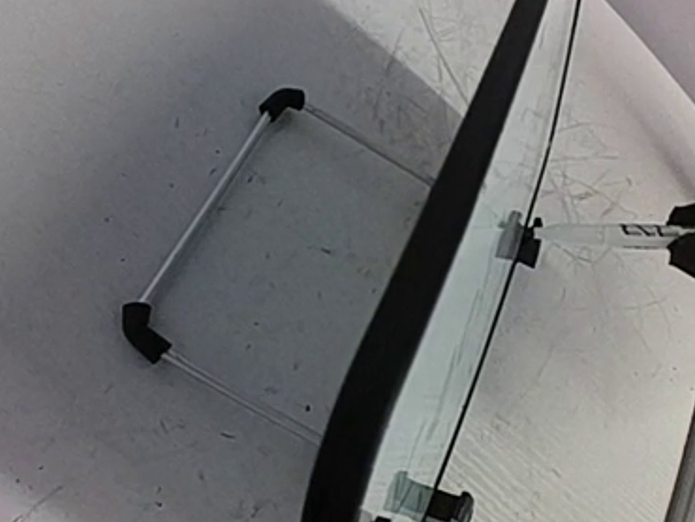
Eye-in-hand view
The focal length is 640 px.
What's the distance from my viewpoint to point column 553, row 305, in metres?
Roughly 0.373 metres.

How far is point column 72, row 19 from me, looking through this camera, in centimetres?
Roughly 28.5 centimetres.

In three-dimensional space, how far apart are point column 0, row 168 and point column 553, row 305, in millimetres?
Roughly 308 millimetres.

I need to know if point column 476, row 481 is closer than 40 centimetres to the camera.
Yep.

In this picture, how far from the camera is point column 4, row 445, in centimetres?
Roughly 20.7 centimetres.

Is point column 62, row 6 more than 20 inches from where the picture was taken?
Nope.

